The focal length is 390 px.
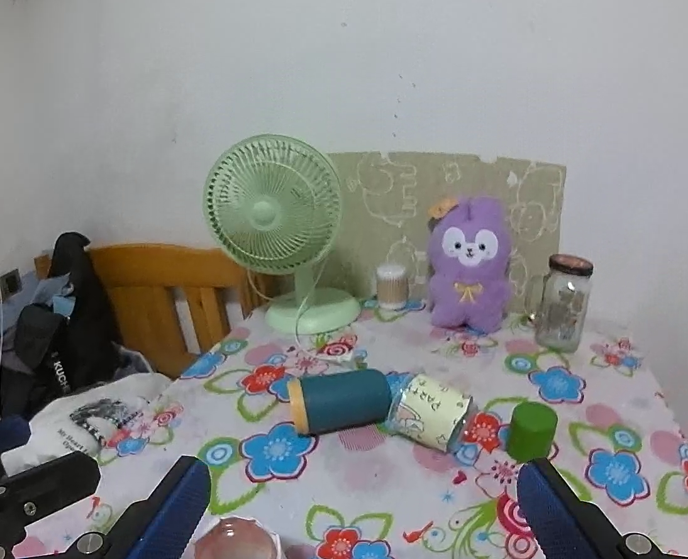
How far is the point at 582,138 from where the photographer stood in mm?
541

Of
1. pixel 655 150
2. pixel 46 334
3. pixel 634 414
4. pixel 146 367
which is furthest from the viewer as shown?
pixel 146 367

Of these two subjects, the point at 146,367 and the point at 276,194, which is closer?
the point at 276,194

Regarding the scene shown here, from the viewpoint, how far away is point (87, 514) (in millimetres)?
279

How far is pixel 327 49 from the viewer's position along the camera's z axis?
2.068 feet

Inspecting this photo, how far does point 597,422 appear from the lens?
0.366 meters

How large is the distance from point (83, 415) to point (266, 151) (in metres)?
0.537

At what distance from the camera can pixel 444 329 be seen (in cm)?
61.9

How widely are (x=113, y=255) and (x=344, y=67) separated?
0.733 m

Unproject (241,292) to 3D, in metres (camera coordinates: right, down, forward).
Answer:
(-0.219, 0.022, 0.807)

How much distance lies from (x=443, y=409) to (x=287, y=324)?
1.201 feet

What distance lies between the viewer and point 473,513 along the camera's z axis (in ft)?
0.916

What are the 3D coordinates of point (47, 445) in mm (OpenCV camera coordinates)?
(-494, 238, 451)

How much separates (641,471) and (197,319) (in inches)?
35.94

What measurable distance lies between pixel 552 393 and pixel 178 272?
0.797 meters

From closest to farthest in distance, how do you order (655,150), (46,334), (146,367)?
(655,150)
(46,334)
(146,367)

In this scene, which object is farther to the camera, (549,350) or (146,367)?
(146,367)

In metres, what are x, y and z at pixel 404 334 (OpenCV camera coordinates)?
(0.096, 0.088, 0.612)

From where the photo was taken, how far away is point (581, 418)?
378 mm

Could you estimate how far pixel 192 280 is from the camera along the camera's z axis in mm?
846

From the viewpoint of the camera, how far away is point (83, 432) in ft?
1.630

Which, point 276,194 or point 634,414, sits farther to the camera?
point 276,194

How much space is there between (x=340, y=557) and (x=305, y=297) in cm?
47.5
